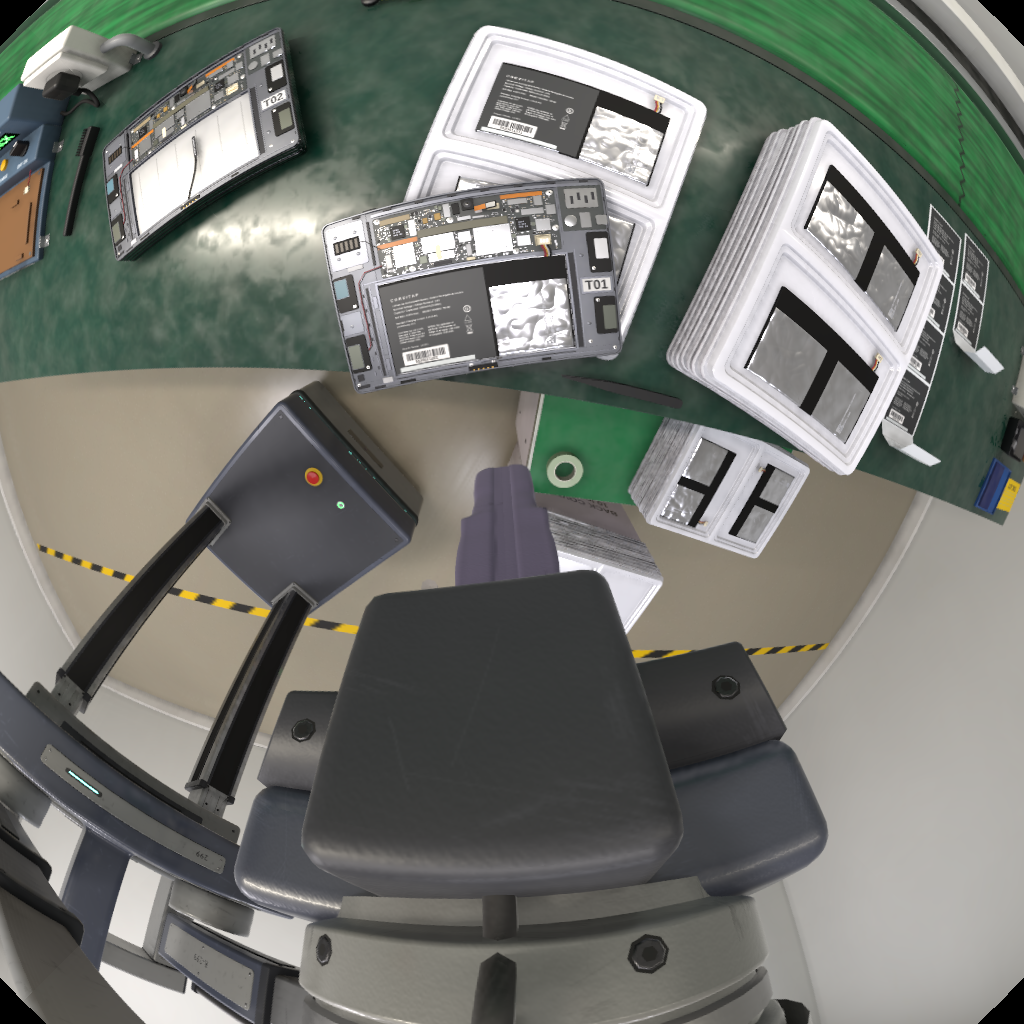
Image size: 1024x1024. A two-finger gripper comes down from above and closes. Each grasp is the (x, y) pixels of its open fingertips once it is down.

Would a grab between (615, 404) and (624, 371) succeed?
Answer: Yes

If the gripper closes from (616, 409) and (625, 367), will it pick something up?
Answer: Yes

